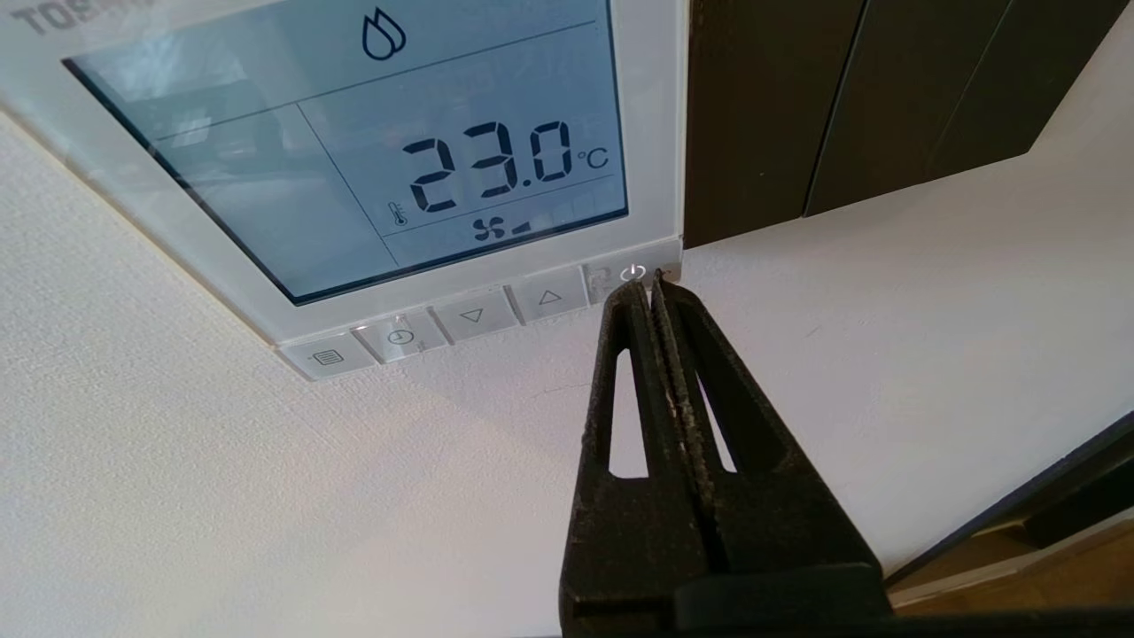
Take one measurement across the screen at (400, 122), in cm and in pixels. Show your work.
True size ≈ 6.1 cm
Edges: (179, 183), (613, 65)
Size in pixels = √((613 − 179)² + (183 − 65)²) = 450 px
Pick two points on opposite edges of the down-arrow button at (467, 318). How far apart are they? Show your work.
True size ≈ 1.4 cm
Edges: (443, 326), (511, 305)
Size in pixels = √((511 − 443)² + (326 − 305)²) = 71 px
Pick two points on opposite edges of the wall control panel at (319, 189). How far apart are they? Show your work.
True size ≈ 8.6 cm
Edges: (95, 189), (684, 189)
Size in pixels = 684 − 95 = 589 px
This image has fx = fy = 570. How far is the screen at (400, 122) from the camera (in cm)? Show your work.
Distance = focal length × true size / size in pixels = 570 × 6.1 / 450 = 7.7 cm
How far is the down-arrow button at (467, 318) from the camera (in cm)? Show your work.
Distance = focal length × true size / size in pixels = 570 × 1.4 / 71 = 11.2 cm
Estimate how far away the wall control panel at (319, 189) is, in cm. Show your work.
Distance = focal length × true size / size in pixels = 570 × 8.6 / 589 = 8.3 cm
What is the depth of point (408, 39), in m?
0.069
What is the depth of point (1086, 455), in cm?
41.0
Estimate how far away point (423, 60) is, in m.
0.071
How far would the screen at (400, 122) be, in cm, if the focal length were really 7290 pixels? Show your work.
Distance = focal length × true size / size in pixels = 7290 × 6.1 / 450 = 98.8 cm
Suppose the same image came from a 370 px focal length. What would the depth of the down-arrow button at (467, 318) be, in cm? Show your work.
Distance = focal length × true size / size in pixels = 370 × 1.4 / 71 = 7.3 cm
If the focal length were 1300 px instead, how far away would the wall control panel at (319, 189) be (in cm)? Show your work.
Distance = focal length × true size / size in pixels = 1300 × 8.6 / 589 = 19.0 cm
